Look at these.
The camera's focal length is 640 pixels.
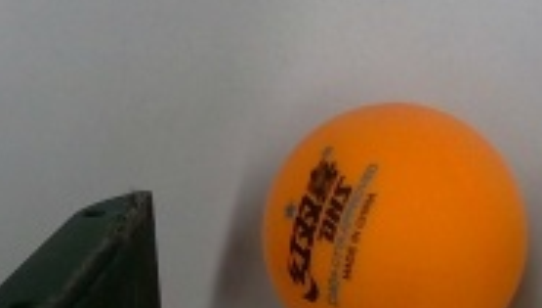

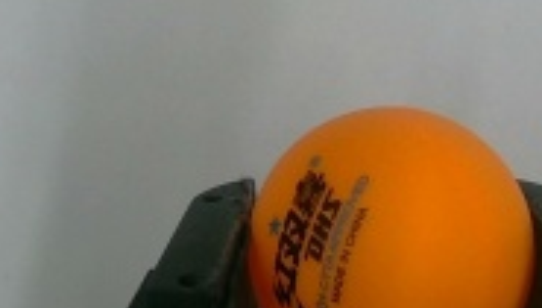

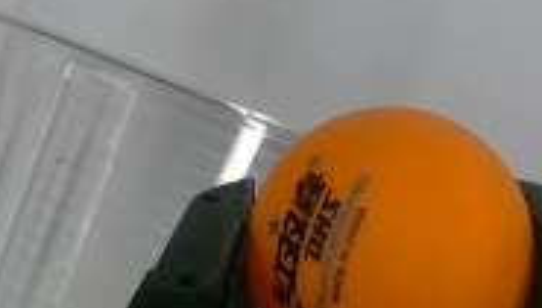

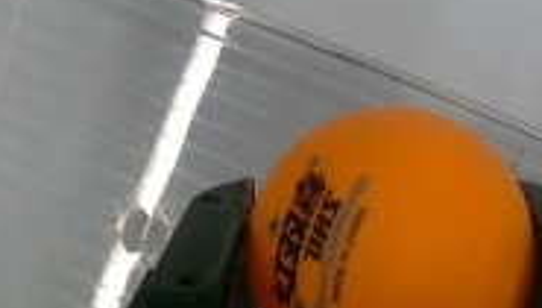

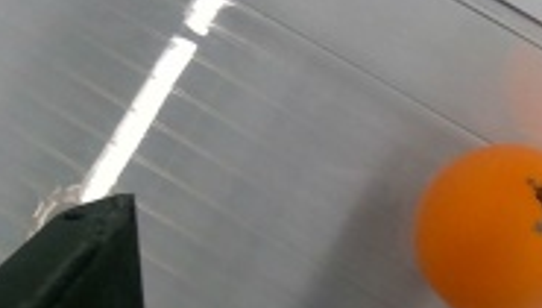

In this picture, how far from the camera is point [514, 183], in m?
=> About 0.135 meters.
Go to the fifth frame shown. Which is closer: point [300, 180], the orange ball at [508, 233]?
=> The orange ball at [508, 233].
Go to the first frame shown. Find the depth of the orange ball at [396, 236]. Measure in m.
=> About 0.083 meters.
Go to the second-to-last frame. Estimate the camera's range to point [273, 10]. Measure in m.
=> About 0.235 meters.
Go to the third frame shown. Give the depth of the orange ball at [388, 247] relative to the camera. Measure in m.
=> About 0.069 meters.
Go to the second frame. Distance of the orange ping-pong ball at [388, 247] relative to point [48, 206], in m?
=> About 0.143 meters.
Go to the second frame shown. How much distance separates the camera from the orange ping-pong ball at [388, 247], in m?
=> About 0.069 meters.
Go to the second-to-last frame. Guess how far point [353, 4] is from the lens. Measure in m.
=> About 0.228 meters.
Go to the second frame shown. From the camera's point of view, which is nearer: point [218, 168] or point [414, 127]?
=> Point [414, 127].
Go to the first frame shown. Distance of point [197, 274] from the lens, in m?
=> About 0.133 meters.
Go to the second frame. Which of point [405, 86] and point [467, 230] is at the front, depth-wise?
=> Point [467, 230].
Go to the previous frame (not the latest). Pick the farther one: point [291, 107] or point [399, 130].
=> Point [291, 107].
